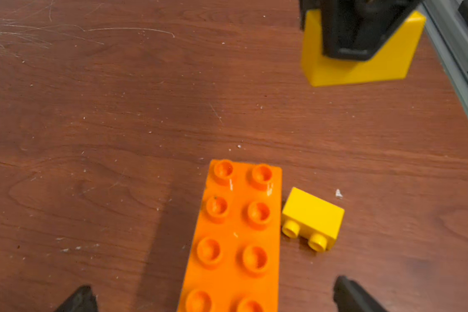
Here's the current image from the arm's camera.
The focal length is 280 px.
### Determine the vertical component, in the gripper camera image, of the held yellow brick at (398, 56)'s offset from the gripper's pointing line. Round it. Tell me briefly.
7 centimetres up in the tool frame.

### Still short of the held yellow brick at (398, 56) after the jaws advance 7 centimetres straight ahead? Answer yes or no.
no

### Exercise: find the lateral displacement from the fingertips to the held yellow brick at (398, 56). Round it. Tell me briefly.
About 6 centimetres to the right.

